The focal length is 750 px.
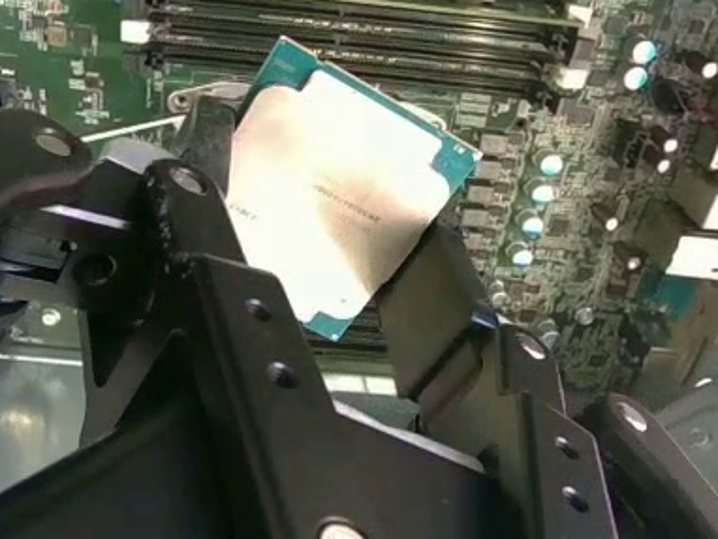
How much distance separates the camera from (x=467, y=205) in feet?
0.986

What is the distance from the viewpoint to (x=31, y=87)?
260 millimetres

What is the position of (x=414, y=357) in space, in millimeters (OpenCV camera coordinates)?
(10, 16, 139)

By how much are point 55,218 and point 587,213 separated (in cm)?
25.1

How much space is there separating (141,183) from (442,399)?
0.200 ft

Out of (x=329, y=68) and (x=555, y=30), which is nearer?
(x=329, y=68)

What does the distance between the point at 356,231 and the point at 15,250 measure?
2.70 inches

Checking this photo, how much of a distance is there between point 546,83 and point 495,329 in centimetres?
16.6

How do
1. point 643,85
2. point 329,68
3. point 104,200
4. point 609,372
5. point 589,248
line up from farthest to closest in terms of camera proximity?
point 609,372 → point 589,248 → point 643,85 → point 329,68 → point 104,200

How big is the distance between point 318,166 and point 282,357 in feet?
0.215

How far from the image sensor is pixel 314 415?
0.249 ft

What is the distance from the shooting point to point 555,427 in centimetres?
10.3

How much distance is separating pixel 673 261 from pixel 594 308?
0.052 meters

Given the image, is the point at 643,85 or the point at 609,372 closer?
the point at 643,85

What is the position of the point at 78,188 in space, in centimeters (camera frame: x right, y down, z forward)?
(-3.9, -1.1, 9.8)

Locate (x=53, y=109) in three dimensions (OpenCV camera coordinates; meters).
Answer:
(-0.114, -0.060, 0.265)

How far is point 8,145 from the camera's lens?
93 mm

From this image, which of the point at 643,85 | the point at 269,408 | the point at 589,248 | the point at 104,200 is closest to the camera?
the point at 269,408

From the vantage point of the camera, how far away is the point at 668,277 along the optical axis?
0.320 m

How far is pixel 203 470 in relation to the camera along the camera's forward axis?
0.237ft

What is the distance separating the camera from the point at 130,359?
97 millimetres

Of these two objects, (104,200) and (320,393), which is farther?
(104,200)

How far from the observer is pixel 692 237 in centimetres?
28.5
